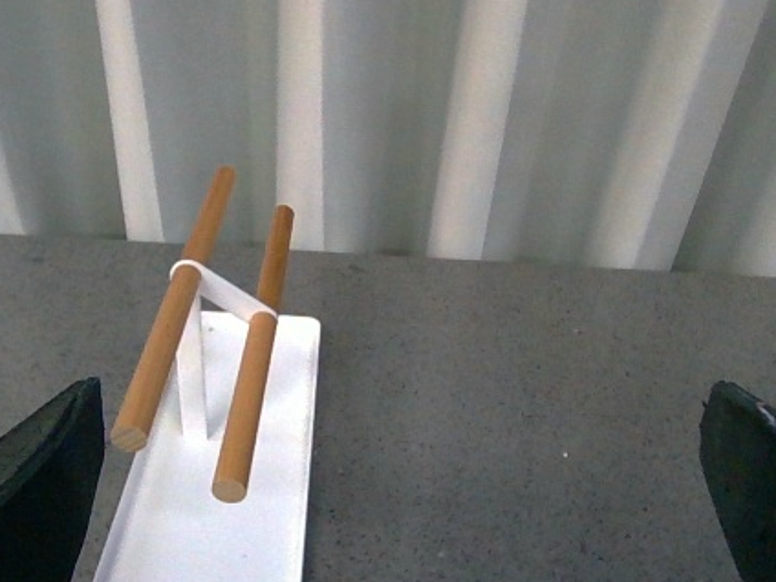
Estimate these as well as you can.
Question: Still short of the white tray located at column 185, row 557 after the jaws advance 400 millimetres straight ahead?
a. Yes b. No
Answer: b

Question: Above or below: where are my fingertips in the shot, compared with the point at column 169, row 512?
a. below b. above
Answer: b

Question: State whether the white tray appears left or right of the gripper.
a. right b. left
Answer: b

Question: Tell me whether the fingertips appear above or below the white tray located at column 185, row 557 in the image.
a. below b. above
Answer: b

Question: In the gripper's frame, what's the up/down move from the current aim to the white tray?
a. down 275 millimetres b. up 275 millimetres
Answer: a

